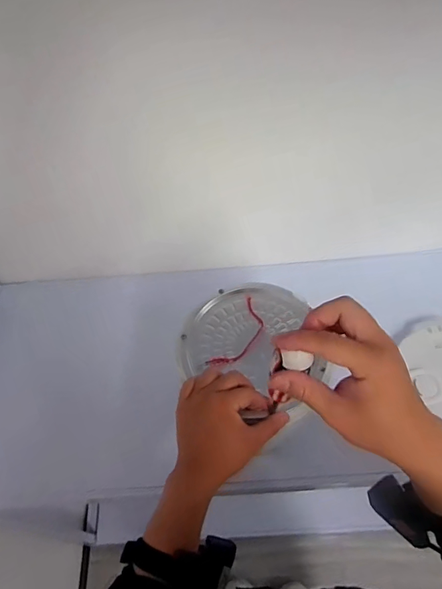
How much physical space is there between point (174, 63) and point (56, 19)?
186 millimetres

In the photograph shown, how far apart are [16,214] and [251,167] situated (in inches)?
16.63

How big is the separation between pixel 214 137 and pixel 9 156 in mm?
344

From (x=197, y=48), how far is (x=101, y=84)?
0.17 m

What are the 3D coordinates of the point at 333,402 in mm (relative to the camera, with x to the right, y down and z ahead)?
(88, 84, 355)

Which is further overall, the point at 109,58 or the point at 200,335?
the point at 109,58

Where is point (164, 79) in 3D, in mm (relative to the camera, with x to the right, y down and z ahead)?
(-95, -360, 758)

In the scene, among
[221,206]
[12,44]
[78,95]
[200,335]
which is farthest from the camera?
[221,206]

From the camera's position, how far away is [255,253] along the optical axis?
33.86 inches

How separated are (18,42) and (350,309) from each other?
638 millimetres

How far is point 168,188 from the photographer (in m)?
0.82

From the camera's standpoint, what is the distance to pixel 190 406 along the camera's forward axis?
516mm

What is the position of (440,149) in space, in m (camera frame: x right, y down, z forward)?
(0.369, -0.243, 0.762)

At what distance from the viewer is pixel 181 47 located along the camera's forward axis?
745mm

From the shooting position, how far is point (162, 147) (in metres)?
0.80

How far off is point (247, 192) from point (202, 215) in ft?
0.31

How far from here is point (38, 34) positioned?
679mm

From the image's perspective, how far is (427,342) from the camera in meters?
0.77

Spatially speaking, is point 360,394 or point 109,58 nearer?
point 360,394

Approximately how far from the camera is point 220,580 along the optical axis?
47.5cm

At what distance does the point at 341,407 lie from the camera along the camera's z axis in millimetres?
352

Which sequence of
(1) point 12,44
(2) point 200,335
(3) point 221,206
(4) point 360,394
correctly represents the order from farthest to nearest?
(3) point 221,206
(1) point 12,44
(2) point 200,335
(4) point 360,394

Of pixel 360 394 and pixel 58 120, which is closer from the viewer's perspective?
pixel 360 394
